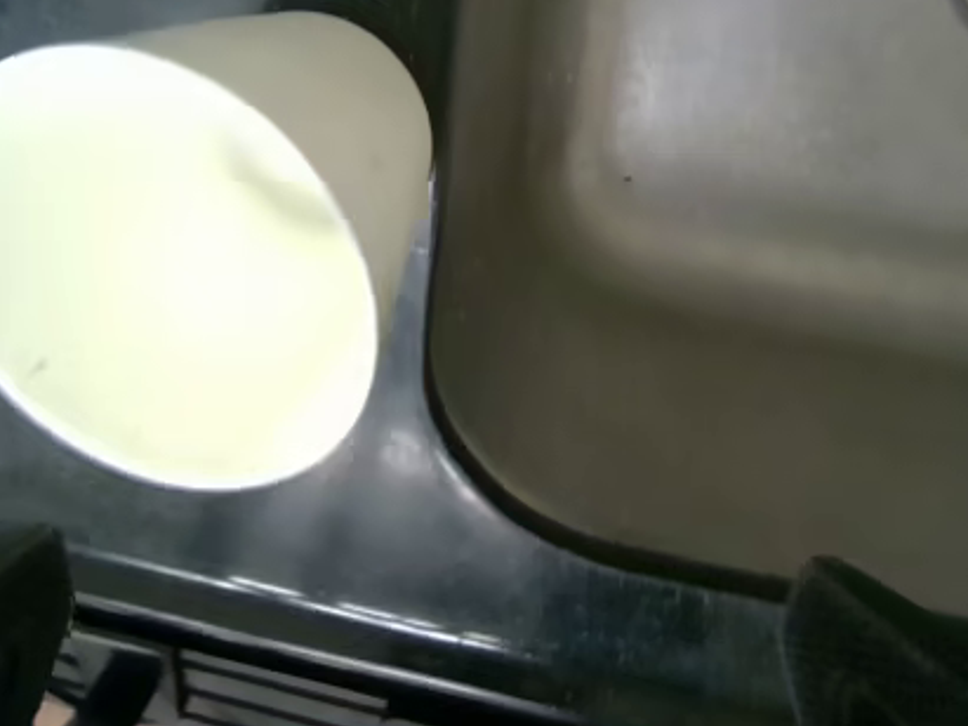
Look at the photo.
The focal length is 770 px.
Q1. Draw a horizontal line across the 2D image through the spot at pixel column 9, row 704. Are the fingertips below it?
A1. No.

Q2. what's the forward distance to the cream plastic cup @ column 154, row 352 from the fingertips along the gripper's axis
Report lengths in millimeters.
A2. 56 mm.

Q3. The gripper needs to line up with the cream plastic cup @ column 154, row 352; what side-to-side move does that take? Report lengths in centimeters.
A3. 5.3 cm left.

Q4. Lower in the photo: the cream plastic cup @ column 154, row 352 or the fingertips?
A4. The fingertips.

